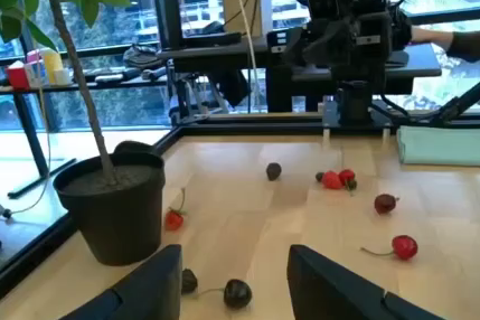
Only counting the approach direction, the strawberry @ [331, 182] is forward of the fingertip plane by 39cm.
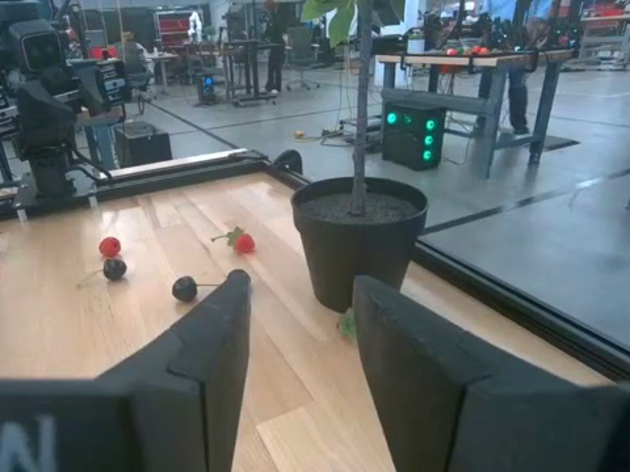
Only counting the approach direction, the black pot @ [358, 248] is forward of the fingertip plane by 22cm.
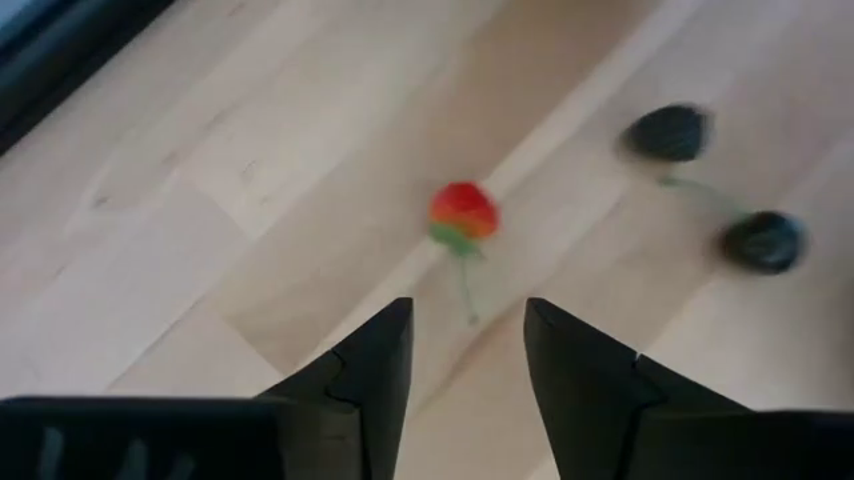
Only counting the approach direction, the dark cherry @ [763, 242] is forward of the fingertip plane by 5cm.
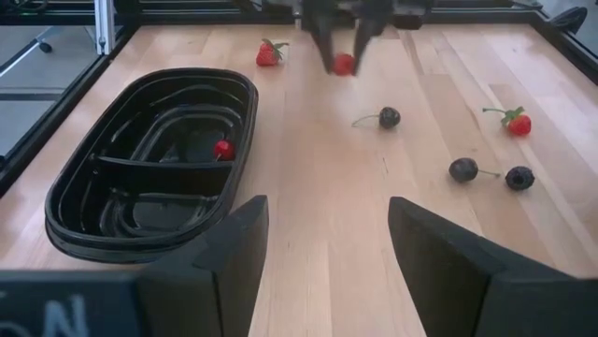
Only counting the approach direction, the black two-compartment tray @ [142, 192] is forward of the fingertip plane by 17cm.
